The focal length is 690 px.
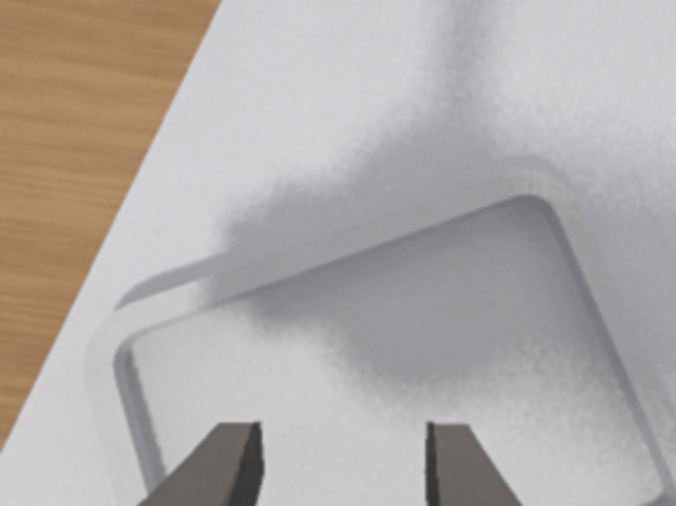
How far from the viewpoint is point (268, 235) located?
22.5 centimetres

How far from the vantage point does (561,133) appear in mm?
229

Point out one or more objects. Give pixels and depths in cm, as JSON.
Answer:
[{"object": "tray", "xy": [361, 391], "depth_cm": 21.1}]

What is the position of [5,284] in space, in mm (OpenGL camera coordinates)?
(-100, -9, -227)

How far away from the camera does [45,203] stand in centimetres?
23.2

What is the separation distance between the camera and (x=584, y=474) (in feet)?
0.67

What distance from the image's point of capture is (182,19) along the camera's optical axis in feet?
0.80

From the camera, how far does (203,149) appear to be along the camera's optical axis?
232 millimetres

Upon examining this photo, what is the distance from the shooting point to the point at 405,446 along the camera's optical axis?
207 mm

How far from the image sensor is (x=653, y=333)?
8.42 inches
